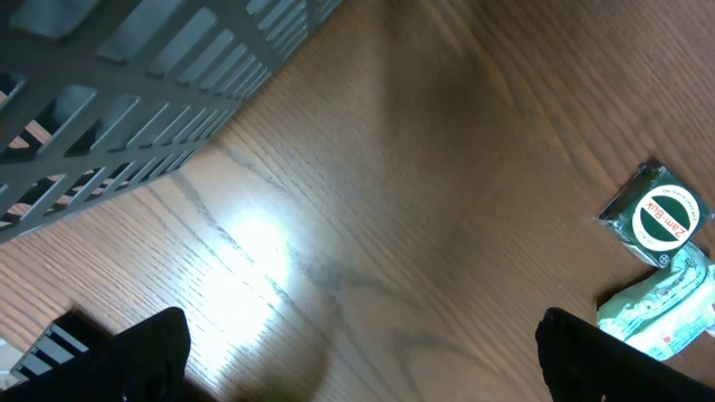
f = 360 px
**How far must the end effector move forward until its tips are level with the packet at 656,316 (cm)? Format: JSON**
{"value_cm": 15.9}

**Work out how far left or right the packet at 656,316 is from the claw. (Unit: cm) Format: JSON Positive means right.**
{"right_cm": 25.0}

